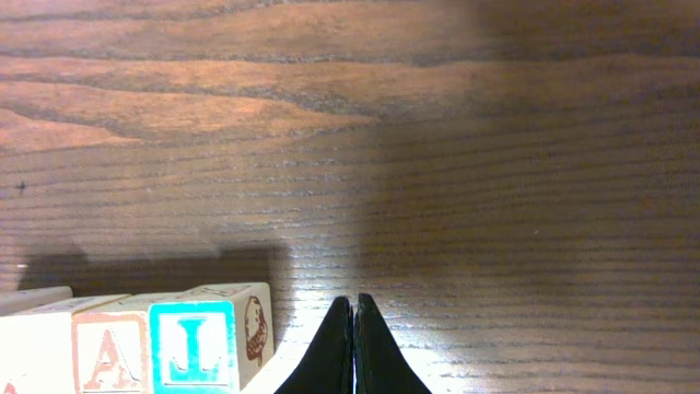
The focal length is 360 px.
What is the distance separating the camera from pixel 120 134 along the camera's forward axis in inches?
6.01

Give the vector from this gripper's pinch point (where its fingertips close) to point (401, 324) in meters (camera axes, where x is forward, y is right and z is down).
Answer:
(0.034, 0.020, 0.012)

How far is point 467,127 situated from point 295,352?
10.6cm

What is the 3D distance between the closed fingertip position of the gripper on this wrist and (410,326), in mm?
43

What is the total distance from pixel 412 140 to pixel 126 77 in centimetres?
12.7

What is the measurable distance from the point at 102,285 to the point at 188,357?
2.74 inches

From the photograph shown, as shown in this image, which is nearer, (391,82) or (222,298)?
(222,298)

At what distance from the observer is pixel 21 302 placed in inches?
5.16

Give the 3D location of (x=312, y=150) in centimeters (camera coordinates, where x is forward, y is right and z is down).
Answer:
(13.8, -1.3, -1.7)

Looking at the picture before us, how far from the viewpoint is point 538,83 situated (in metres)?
0.125

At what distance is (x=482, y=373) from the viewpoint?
12.4cm

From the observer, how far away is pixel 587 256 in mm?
120

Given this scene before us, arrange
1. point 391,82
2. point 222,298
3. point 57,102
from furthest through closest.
1. point 57,102
2. point 391,82
3. point 222,298

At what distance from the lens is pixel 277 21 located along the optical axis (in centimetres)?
14.4

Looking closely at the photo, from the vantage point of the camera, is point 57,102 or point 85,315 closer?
point 85,315

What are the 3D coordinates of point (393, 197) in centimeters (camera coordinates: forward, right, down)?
(13.2, 1.7, 0.1)

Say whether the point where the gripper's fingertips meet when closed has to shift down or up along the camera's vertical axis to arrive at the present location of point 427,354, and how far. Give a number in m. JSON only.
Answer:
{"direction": "down", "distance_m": 0.022}

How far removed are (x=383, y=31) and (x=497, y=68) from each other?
1.76 inches

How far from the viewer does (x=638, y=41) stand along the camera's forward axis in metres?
0.121

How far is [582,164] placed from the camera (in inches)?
4.79

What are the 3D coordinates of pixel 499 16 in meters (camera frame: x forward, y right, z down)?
(0.129, 0.056, -0.065)

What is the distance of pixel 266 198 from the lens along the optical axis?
0.140 m

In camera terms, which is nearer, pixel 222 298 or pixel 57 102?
pixel 222 298

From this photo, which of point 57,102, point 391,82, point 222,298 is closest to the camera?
point 222,298

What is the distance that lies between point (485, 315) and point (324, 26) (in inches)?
4.90

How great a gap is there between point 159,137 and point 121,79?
33 millimetres

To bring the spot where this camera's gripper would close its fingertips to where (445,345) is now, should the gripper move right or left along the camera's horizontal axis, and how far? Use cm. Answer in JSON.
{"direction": "right", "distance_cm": 3.5}
